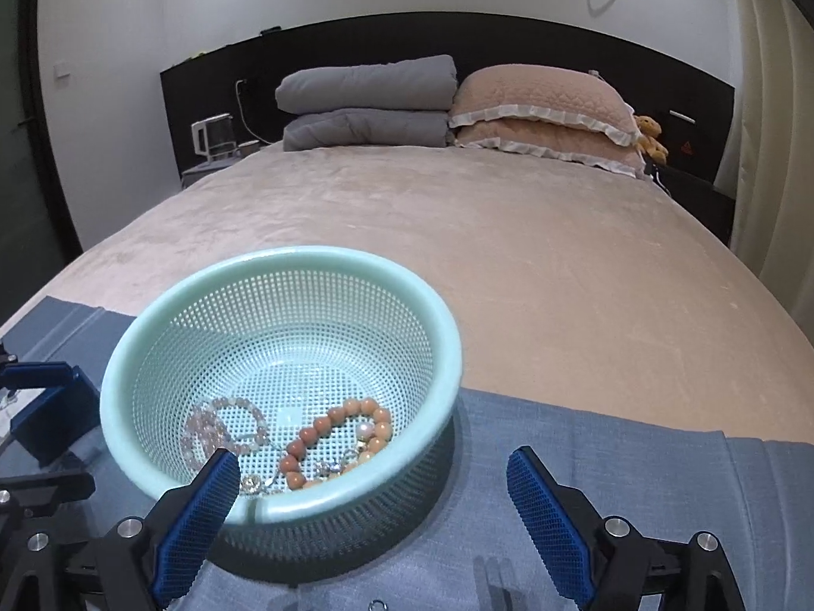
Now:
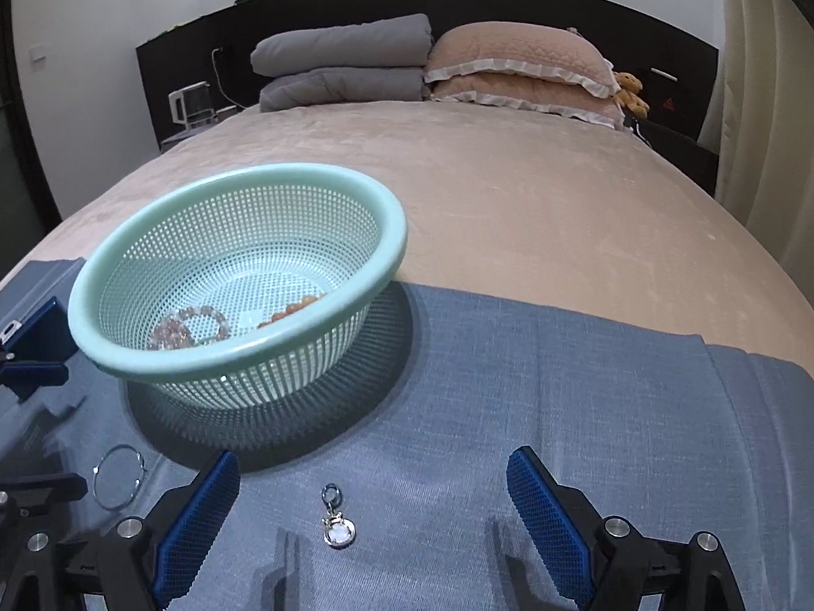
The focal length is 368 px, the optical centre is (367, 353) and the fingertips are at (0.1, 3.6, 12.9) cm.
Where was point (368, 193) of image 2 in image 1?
[414, 295]
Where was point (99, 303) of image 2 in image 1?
[132, 398]
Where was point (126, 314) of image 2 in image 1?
[158, 404]
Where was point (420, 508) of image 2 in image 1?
out of view
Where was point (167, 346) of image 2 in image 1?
[202, 441]
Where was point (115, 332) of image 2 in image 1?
[148, 429]
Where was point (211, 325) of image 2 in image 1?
[247, 420]
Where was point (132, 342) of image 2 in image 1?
[165, 438]
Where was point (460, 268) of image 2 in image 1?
[500, 367]
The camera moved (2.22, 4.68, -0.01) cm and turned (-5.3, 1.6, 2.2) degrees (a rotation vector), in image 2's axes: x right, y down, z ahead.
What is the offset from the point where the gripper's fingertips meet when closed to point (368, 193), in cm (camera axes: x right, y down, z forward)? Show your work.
Same point in image 1: (414, 295)
Lens distortion: too large to triangulate
Estimated depth ≈ 21.7 cm
Right of the camera ≈ 0.0 cm
Down from the camera ≈ -10.1 cm
Offset = (right, down, depth) - fingertips = (0.0, -10.1, 21.7) - (0.1, 3.6, 12.9) = (-0.1, -13.7, 8.8) cm
Between the fingers? no
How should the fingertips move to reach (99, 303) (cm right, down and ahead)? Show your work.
Same point in image 1: (132, 398)
Lens distortion: too large to triangulate
Estimated depth ≈ 17.7 cm
Right of the camera ≈ -16.2 cm
Down from the camera ≈ -3.0 cm
Offset = (right, down, depth) - fingertips = (-16.2, -3.0, 17.7) - (0.1, 3.6, 12.9) = (-16.3, -6.6, 4.8) cm
Between the fingers? no
